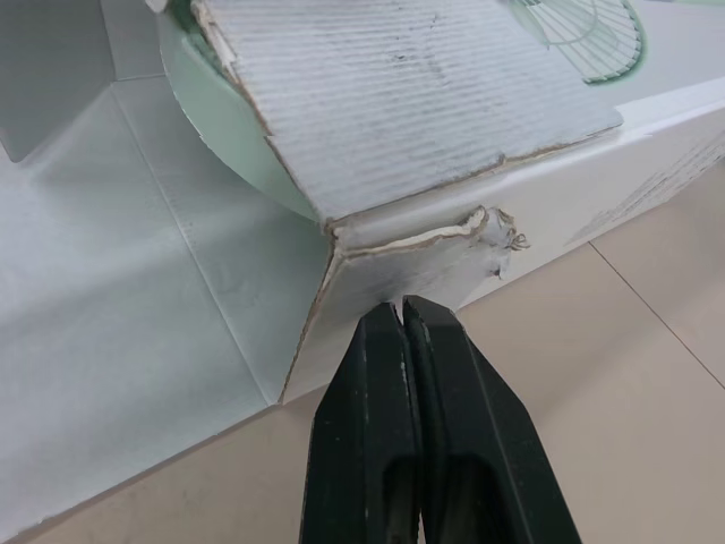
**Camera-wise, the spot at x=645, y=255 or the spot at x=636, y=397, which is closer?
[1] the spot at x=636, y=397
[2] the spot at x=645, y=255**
[1] the spot at x=636, y=397

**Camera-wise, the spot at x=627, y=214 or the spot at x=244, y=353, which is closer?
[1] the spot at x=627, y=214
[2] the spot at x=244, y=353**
[2] the spot at x=244, y=353

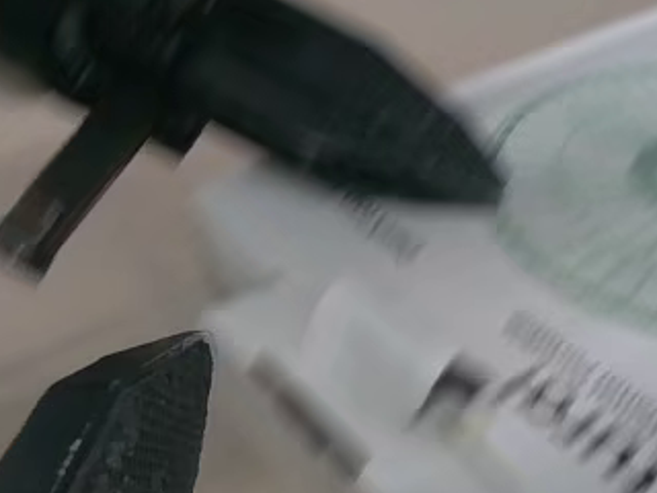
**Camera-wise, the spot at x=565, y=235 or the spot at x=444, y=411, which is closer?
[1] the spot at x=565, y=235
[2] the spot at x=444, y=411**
[2] the spot at x=444, y=411

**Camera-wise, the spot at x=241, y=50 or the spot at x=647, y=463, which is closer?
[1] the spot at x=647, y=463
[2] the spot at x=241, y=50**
[1] the spot at x=647, y=463

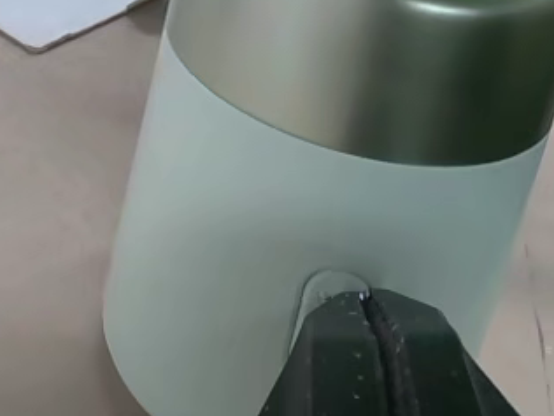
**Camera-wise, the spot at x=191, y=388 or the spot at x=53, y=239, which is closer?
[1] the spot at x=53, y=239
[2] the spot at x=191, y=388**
[2] the spot at x=191, y=388

